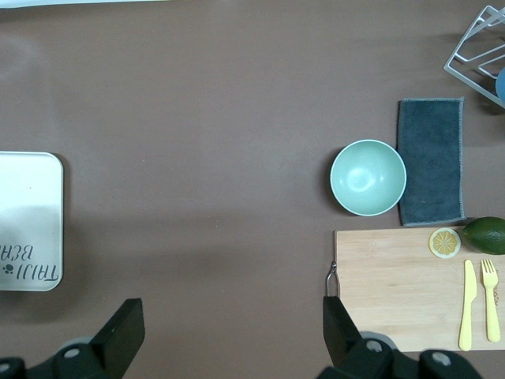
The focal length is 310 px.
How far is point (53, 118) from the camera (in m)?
0.58
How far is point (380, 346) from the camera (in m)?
0.10
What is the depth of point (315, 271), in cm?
58.6
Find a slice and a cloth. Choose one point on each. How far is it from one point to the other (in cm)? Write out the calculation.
Slice: at (444, 240), depth ≈ 57.0 cm
Cloth: at (430, 122), depth ≈ 57.5 cm
Difference in the image plane ≈ 22.4 cm
Depth difference = 57.5 − 57.0 = 0.5 cm
Straight-line distance = √(difference in the image plane² + depth difference²) = √(22.4² + 0.5²) = 22.4 cm
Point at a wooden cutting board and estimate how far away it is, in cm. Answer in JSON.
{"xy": [402, 292], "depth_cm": 57.5}
